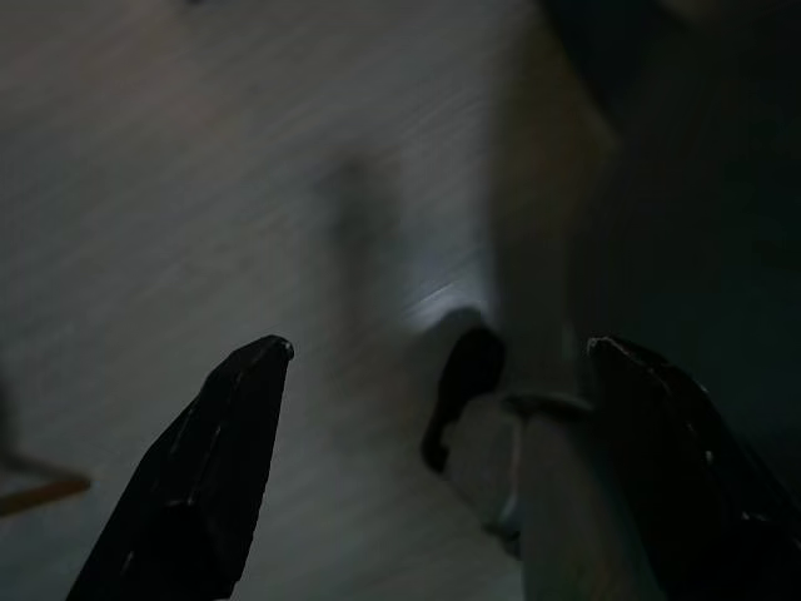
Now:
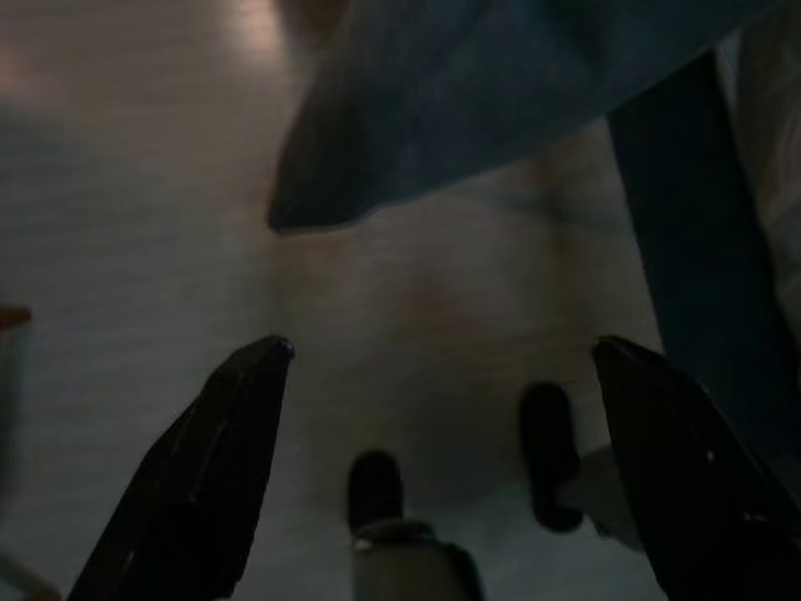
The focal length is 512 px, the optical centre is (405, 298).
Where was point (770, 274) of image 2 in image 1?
out of view
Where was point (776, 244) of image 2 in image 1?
out of view
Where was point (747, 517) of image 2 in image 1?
on the gripper
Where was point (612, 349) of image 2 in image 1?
on the gripper
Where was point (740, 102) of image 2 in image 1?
out of view
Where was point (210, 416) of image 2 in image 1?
on the gripper
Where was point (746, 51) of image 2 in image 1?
out of view
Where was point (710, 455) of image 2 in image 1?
on the gripper
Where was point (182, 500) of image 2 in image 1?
on the gripper
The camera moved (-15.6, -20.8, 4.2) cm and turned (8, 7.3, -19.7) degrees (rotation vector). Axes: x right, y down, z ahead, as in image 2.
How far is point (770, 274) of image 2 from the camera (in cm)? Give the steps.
Match in image 1: out of view, so can't triangulate
Estimated depth ≈ 48.0 cm
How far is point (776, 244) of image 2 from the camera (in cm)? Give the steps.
Match in image 1: out of view, so can't triangulate
Estimated depth ≈ 46.2 cm
